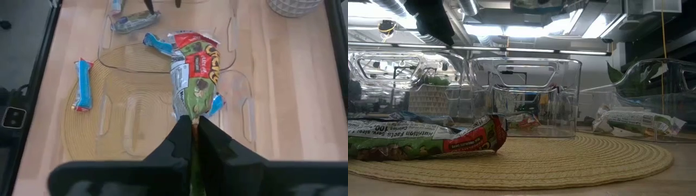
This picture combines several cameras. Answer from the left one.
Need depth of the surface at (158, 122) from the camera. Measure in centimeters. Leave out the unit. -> 39.3
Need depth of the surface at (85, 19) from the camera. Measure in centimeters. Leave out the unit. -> 48.2
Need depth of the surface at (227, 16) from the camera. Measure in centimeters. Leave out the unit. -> 46.1
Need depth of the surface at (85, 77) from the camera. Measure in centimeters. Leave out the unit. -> 40.9
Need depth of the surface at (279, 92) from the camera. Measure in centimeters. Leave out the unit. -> 40.3
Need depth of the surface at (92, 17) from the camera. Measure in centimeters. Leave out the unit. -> 48.2
